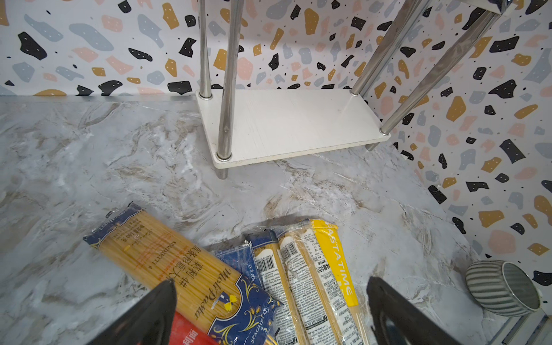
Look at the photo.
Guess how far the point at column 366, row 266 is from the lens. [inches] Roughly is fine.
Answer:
16 inches.
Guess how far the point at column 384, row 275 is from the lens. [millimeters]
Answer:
404 millimeters.
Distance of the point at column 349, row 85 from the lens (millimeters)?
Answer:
749 millimeters.
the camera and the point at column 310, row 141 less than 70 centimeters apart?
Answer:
Yep.
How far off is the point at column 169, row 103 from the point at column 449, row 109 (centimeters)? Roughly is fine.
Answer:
78 centimeters.
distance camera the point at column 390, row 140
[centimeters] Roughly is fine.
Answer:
66 centimeters.
